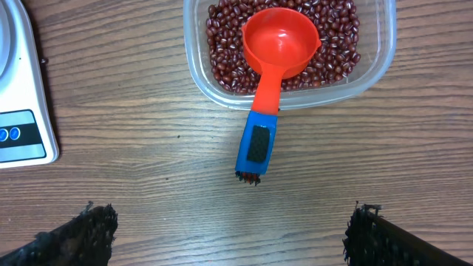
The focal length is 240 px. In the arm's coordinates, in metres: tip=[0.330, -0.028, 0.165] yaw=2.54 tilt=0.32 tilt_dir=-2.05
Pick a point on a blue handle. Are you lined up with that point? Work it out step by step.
Blue handle: pixel (261, 120)
Where the gripper would land: (239, 169)
Error right in the image ≈ 0.016 m
Error up in the image ≈ 0.034 m
Image right, in the arm's axes = (cos(yaw), sin(yaw)) = (cos(2.54), sin(2.54)) = (-0.824, 0.566)
Image up, in the arm's axes = (-sin(yaw), cos(yaw)) = (-0.566, -0.824)
Move = error right × image right + error up × image up = 0.016 × (-0.824, 0.566) + 0.034 × (-0.566, -0.824) = (-0.032, -0.019) m
Goal = tip + move = (0.330, -0.028) + (-0.032, -0.019) = (0.298, -0.047) m
Distance to move = √((-0.032)² + (-0.019)²) = 0.037 m
Lined up (within 0.02 m)? 0.037 ≥ 0.02, so no
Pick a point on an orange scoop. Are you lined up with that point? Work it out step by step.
Orange scoop: pixel (281, 41)
Where the gripper would land: (239, 169)
Error right in the image ≈ 0.037 m
Error up in the image ≈ 0.107 m
Image right, in the arm's axes = (cos(yaw), sin(yaw)) = (cos(2.54), sin(2.54)) = (-0.824, 0.566)
Image up, in the arm's axes = (-sin(yaw), cos(yaw)) = (-0.566, -0.824)
Move = error right × image right + error up × image up = 0.037 × (-0.824, 0.566) + 0.107 × (-0.566, -0.824) = (-0.091, -0.067) m
Goal = tip + move = (0.330, -0.028) + (-0.091, -0.067) = (0.239, -0.095) m
Distance to move = √((-0.091)² + (-0.067)²) = 0.113 m
Lined up (within 0.02 m)? 0.113 ≥ 0.02, so no
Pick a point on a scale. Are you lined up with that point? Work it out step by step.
Scale: pixel (28, 144)
Where the gripper would land: (239, 169)
Error right in the image ≈ -0.237 m
Error up in the image ≈ 0.000 m
Image right, in the arm's axes = (cos(yaw), sin(yaw)) = (cos(2.54), sin(2.54)) = (-0.824, 0.566)
Image up, in the arm's axes = (-sin(yaw), cos(yaw)) = (-0.566, -0.824)
Move = error right × image right + error up × image up = -0.237 × (-0.824, 0.566) + 0.000 × (-0.566, -0.824) = (0.195, -0.134) m
Goal = tip + move = (0.330, -0.028) + (0.195, -0.134) = (0.525, -0.162) m
Distance to move = √(0.195² + (-0.134)²) = 0.237 m
Lined up (within 0.02 m)? 0.237 ≥ 0.02, so no
